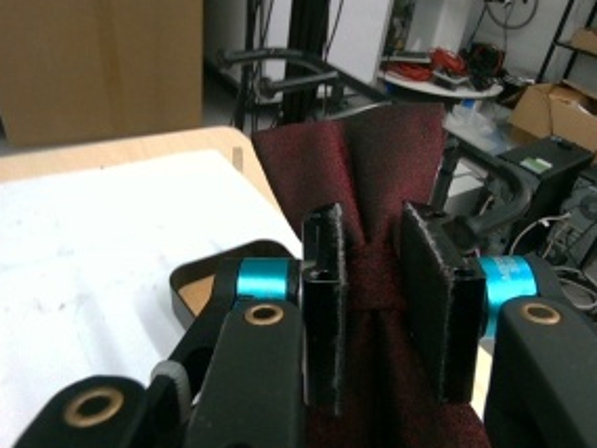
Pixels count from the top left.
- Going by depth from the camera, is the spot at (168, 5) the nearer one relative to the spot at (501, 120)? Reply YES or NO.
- YES.
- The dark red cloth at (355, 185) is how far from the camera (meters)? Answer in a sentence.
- The dark red cloth at (355, 185) is at a depth of 0.13 m.
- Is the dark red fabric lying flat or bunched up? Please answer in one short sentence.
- The dark red fabric is bunched up, with visible folds.
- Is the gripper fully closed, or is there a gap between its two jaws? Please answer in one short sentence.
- The gripper is partly open, with a gap between its two jaws.
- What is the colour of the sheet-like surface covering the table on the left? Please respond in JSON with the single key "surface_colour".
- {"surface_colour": "white"}
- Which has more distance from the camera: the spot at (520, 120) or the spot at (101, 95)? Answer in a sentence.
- In this photo, of the spot at (101, 95) and the spot at (520, 120), the more distant one is the spot at (520, 120).
